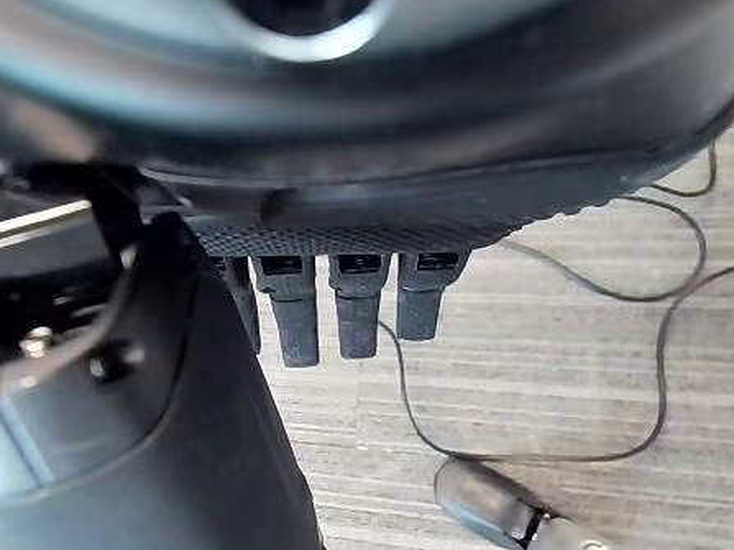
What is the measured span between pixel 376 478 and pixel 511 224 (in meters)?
0.647

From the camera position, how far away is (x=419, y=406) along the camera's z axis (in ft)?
2.210

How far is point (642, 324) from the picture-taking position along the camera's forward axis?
0.654 meters

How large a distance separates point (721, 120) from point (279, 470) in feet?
0.248

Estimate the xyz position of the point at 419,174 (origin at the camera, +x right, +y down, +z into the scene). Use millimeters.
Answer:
(6, -12, 61)

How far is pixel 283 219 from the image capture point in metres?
0.068

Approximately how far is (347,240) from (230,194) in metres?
0.030

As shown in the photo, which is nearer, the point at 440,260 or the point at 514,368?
the point at 440,260

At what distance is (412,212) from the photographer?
2.72 inches

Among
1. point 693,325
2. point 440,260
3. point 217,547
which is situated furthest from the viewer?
point 693,325

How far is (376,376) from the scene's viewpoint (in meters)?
0.691

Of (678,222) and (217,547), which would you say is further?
(678,222)

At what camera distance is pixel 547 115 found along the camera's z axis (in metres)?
0.056

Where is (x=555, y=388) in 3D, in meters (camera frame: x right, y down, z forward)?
(0.239, 0.145, 0.652)

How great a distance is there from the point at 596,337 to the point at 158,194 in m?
0.683

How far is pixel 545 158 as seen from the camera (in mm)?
62

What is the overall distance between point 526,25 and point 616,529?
2.308 feet

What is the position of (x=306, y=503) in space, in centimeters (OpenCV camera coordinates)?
(-1.1, 4.0, 8.5)

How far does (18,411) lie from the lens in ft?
0.145

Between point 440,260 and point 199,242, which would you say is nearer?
point 199,242

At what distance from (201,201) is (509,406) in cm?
65.3

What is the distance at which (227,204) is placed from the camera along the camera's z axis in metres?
0.064

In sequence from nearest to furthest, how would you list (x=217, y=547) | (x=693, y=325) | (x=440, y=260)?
(x=217, y=547), (x=440, y=260), (x=693, y=325)
